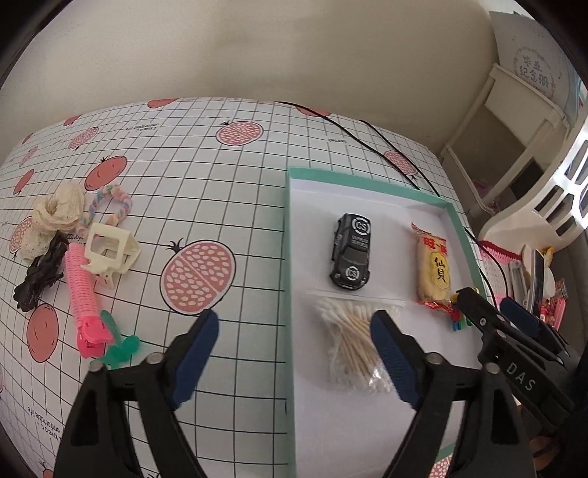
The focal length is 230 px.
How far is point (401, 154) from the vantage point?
0.33m

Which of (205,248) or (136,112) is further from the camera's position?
(136,112)

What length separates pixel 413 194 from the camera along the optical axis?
24.9cm

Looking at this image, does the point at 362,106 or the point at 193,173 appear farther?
the point at 362,106

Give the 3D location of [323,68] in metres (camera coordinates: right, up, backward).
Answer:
(0.061, 0.370, -0.339)

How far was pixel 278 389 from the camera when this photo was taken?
14.8cm

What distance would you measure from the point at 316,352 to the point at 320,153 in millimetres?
248

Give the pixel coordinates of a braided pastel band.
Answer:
(113, 205)

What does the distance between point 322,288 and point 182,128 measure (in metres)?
0.30

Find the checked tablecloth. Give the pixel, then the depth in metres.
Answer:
(220, 176), 0.236 metres

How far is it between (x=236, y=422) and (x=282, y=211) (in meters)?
0.20

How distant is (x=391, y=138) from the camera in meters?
0.36

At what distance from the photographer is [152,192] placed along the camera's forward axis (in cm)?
20.9

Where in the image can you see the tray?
(292,256)

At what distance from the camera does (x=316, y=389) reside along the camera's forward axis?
0.15 m

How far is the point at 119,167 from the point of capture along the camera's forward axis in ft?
0.72

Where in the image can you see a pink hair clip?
(83, 294)

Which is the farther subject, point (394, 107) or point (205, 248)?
point (394, 107)

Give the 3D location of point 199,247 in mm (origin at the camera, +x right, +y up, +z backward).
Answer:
(-84, 5, -191)

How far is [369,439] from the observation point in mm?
133

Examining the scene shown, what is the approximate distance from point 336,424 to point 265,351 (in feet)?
0.28
